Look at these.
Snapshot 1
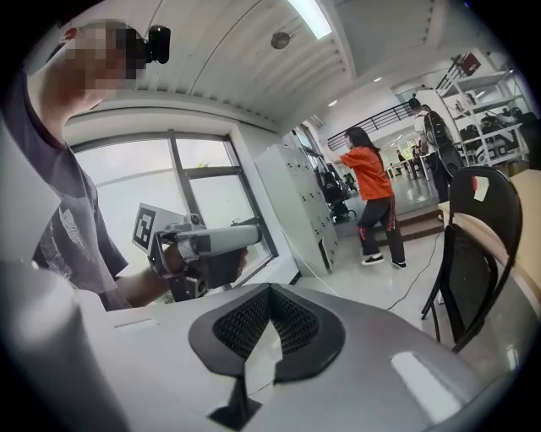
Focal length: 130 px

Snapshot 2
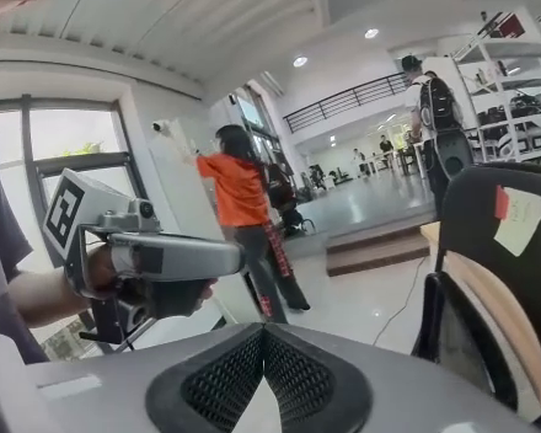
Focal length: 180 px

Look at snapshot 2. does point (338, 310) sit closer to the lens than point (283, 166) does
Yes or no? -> yes
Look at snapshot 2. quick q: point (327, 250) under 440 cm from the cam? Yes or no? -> yes
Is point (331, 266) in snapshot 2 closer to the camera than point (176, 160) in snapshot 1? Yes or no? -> no
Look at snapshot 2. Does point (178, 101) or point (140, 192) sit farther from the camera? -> point (178, 101)
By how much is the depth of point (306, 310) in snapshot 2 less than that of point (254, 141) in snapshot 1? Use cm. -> 38 cm
